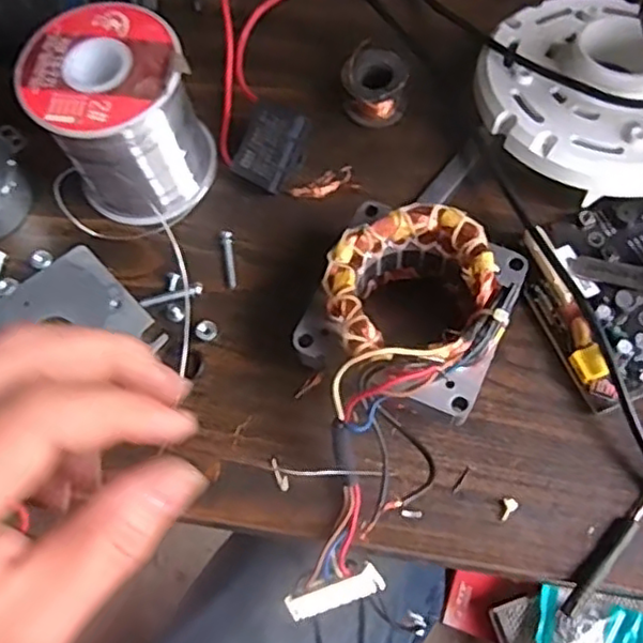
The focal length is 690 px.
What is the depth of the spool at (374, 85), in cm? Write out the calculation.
Opposite edges: (368, 41), (368, 128)
Physical size ≈ 4.1 cm
Size in pixels = 128 - 41 = 87 px
Distance = focal length * physical size / size in pixels = 690 * 4.1 / 87 = 32.5 cm
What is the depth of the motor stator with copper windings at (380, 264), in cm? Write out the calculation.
Opposite edges: (468, 215), (390, 397)
Physical size ≈ 7.7 cm
Size in pixels = sqrt((468 - 390)^2 + (397 - 215)^2) = 198 px
Distance = focal length * physical size / size in pixels = 690 * 7.7 / 198 = 26.8 cm
